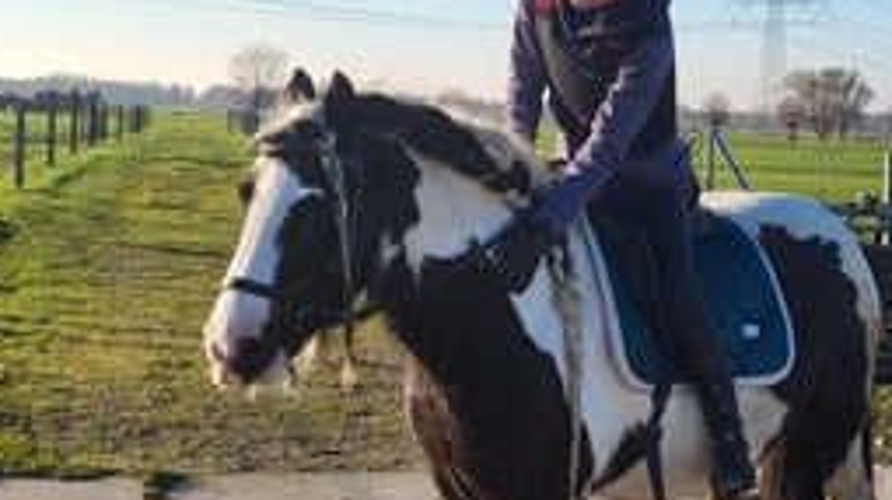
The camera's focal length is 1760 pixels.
**Question:** Please report the distance between the lens and the horse at (564,407). Answer in metres.
**Answer:** 3.84

**Question:** From the camera, how far is the rider at (617,124), in metres?
**Answer:** 3.84

**Question:** How far into the scene is the rider's boot at (718,410), counting from the camera, in metres?
**Answer:** 4.08

**Question:** Quick one: the spot at pixel (634,326) or the spot at pixel (295,274), which is farther out from the camera?
**Answer:** spot at pixel (634,326)

**Question:** From the camera's point of view, is the spot at pixel (267,291) more than 2 meters away?
**Answer:** Yes.

